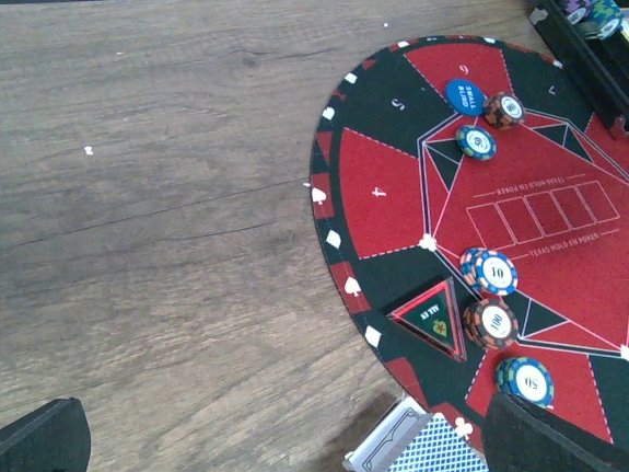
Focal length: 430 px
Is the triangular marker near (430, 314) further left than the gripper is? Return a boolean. False
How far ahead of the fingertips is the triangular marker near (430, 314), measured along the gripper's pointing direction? 22.3 centimeters
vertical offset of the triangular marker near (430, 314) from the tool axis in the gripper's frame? Down: 10.7 centimeters
